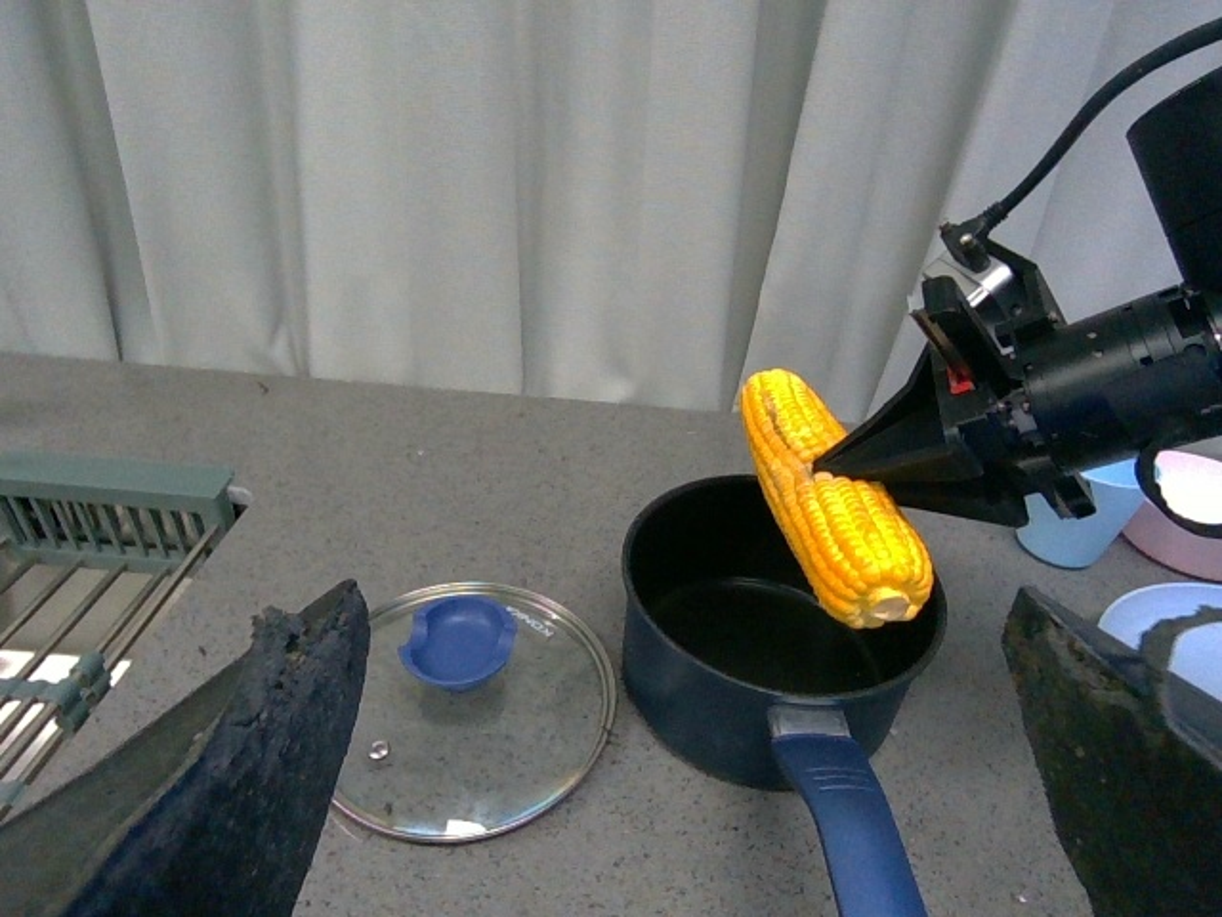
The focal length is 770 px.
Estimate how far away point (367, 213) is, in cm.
63.3
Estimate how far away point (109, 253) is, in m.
0.694
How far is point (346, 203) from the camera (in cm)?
63.0
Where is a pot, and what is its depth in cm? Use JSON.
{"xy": [770, 696], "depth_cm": 33.6}
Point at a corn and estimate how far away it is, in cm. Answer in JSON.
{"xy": [867, 564], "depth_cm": 29.9}
